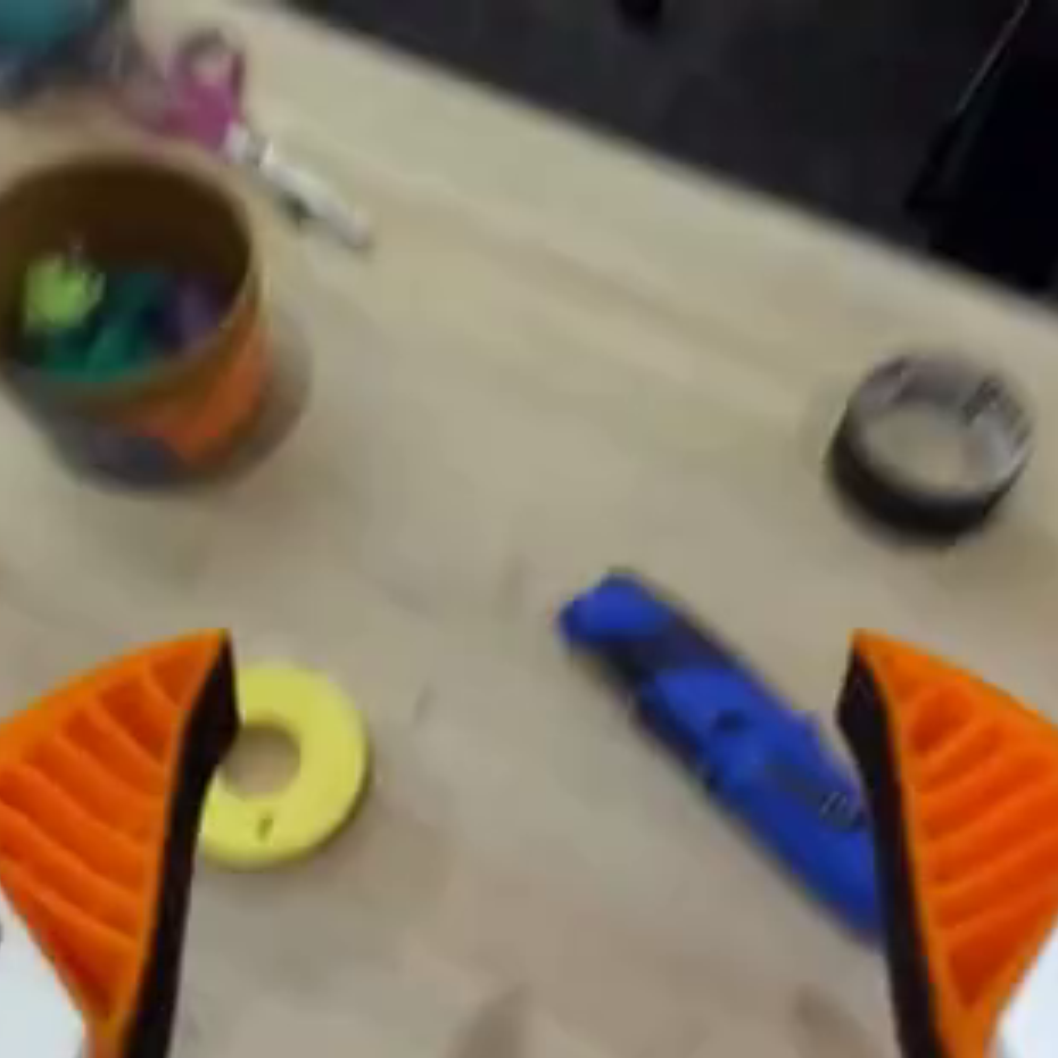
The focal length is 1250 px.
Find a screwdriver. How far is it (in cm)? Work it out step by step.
Pixel: (728, 738)
Endpoints: (707, 787), (791, 703)
Apparent size = sqrt((791 - 707)^2 + (787 - 703)^2) = 119 px
Physical size ≈ 5.0 cm
Depth = focal length * physical size / apparent size = 1250 * 5.0 / 119 = 52.5 cm
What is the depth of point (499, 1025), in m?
0.498
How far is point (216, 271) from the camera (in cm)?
60.6
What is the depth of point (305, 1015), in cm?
49.9
